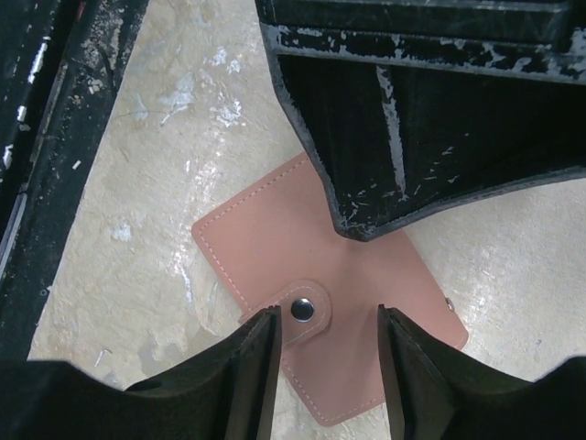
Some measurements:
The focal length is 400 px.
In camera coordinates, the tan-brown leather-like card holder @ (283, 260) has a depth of 17 centimetres.
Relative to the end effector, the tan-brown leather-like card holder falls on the left.
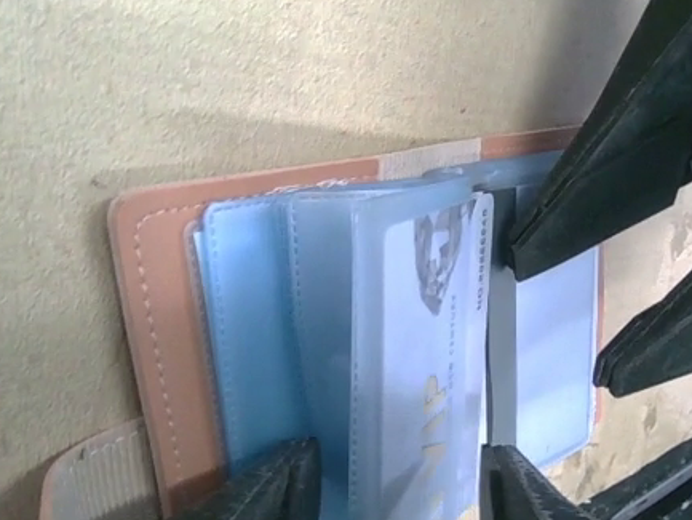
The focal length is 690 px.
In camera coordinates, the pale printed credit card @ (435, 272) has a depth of 15 centimetres.
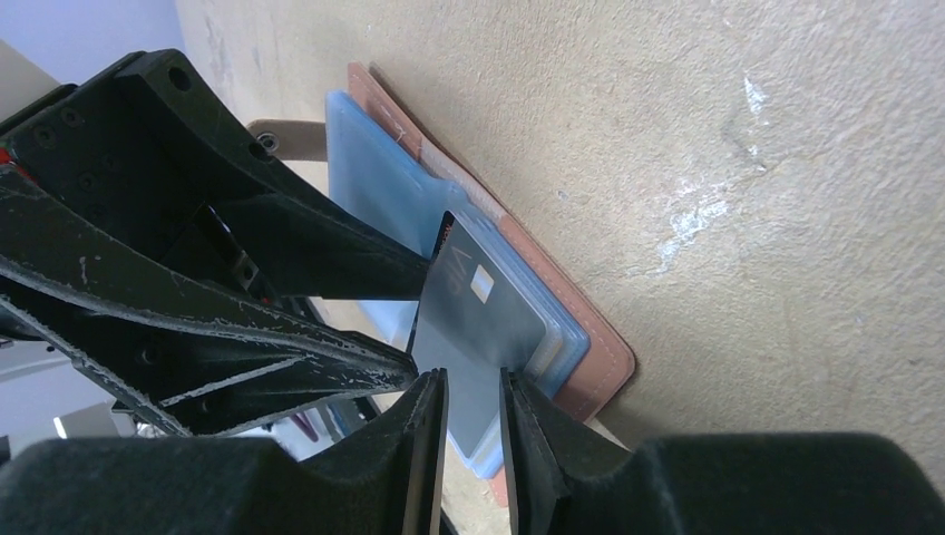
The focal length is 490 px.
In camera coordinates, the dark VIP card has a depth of 16 centimetres.
